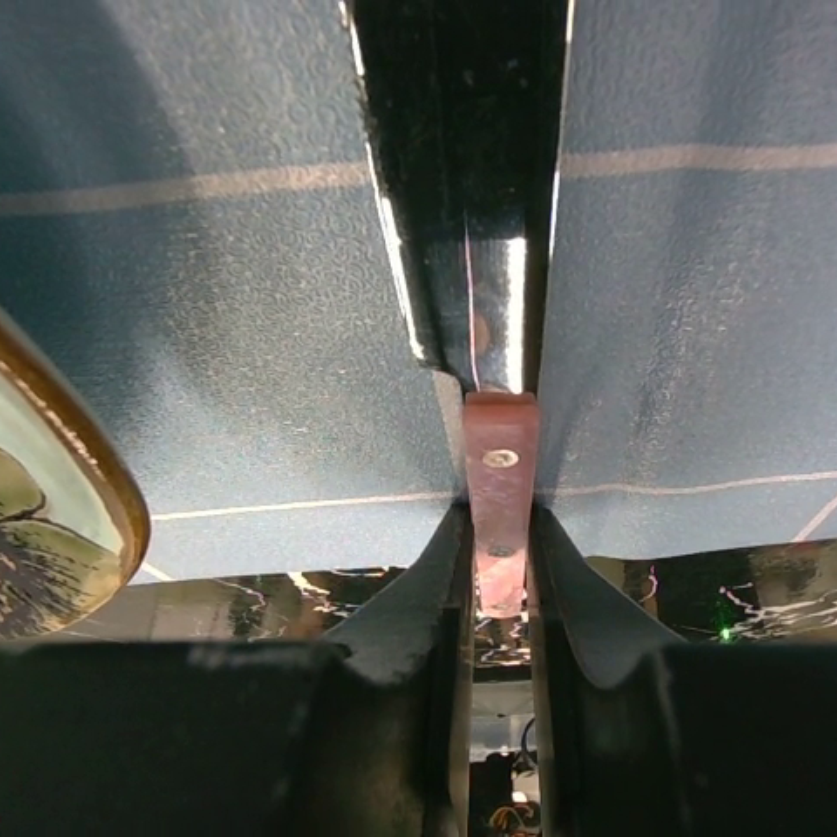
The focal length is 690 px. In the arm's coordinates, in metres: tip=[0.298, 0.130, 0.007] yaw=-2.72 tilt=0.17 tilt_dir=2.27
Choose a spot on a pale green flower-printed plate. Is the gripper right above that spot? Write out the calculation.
Pale green flower-printed plate: pixel (44, 504)
Where the gripper would land: (502, 515)
Offset right in the picture ≈ -0.064 m
Offset up in the picture ≈ 0.052 m
Picture right, in the arm's axes = (cos(yaw), sin(yaw)) = (cos(-2.72), sin(-2.72)) = (-0.912, -0.409)
Picture up, in the arm's axes = (-sin(yaw), cos(yaw)) = (0.409, -0.912)
Move = offset right × picture right + offset up × picture up = -0.064 × (-0.912, -0.409) + 0.052 × (0.409, -0.912) = (0.080, -0.021) m
Goal = tip + move = (0.298, 0.130) + (0.080, -0.021) = (0.378, 0.109) m
Distance to move = √(0.080² + (-0.021)²) = 0.083 m
Lined up (within 0.02 m)? 0.083 ≥ 0.02, so no
